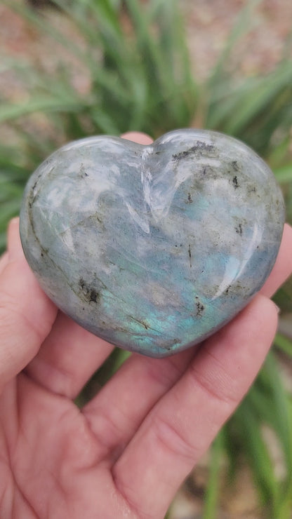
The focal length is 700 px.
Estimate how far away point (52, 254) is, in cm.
20.2
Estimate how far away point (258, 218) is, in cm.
20.0
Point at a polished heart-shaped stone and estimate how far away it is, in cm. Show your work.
Pixel: (153, 235)
Endpoints: (22, 243), (281, 226)
Apparent span = √((281 - 22)² + (243 - 226)²) = 260 px
Actual span ≈ 7.4 cm
Depth = focal length × actual span / apparent span = 700 × 7.4 / 260 = 19.9 cm
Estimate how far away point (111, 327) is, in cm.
20.4
